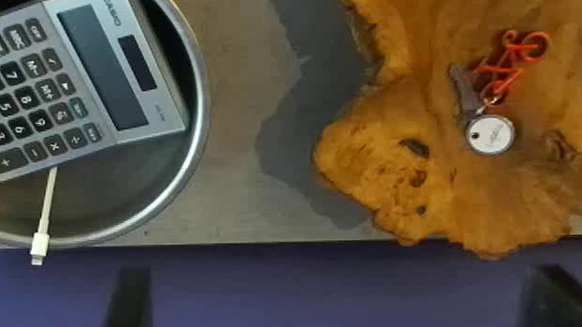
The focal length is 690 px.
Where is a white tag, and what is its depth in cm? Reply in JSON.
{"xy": [487, 129], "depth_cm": 47.5}
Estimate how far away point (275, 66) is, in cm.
46.2
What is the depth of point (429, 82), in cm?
46.1
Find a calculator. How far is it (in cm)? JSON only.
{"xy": [47, 81], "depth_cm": 40.4}
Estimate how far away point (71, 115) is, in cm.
41.9
